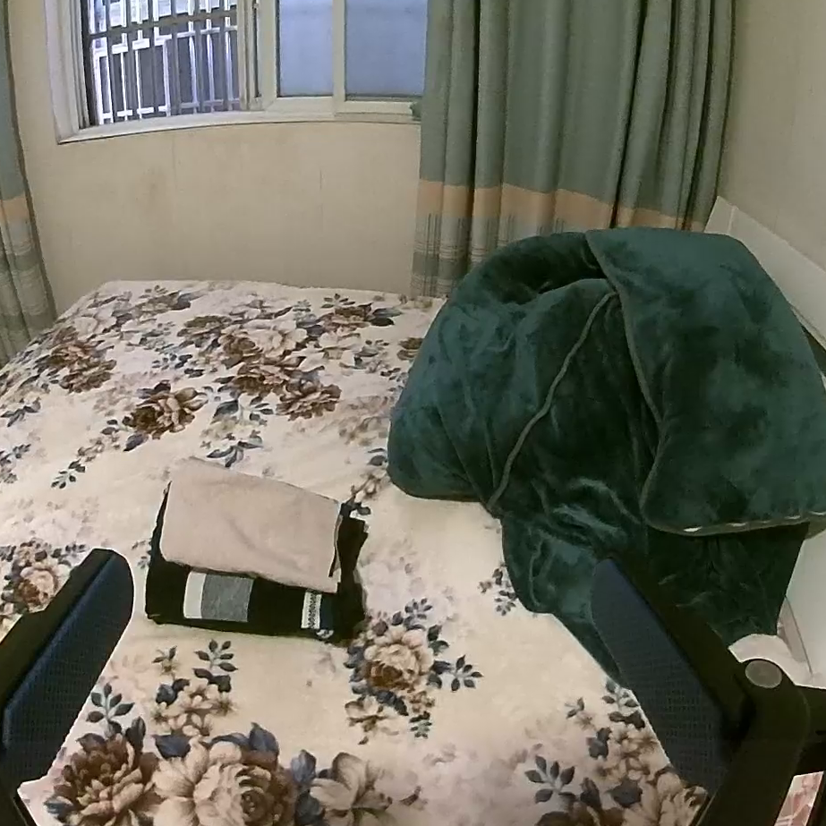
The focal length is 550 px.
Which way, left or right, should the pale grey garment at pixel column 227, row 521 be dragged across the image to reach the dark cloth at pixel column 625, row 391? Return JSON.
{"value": "right"}
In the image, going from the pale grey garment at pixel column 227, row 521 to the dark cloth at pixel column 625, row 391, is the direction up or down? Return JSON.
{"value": "up"}
